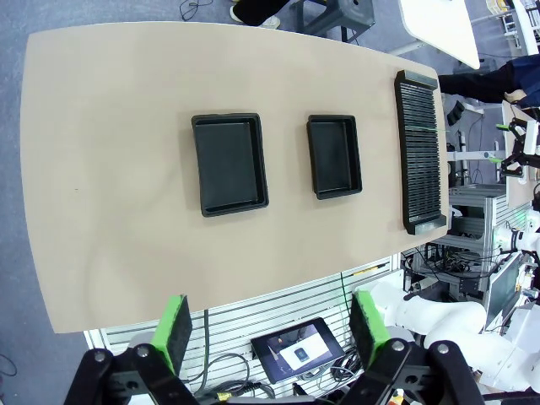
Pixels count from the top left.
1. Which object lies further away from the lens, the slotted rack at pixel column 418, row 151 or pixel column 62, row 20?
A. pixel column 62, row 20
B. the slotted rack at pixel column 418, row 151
A.
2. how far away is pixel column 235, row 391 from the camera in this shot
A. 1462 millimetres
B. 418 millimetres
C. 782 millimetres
C.
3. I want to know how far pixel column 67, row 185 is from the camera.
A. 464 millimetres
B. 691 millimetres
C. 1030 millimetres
A.
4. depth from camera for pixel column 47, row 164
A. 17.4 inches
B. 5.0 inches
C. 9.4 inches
A.
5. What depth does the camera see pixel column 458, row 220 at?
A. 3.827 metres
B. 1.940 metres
B.
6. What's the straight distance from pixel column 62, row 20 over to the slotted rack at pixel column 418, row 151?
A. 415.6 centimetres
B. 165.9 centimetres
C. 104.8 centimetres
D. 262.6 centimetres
B.
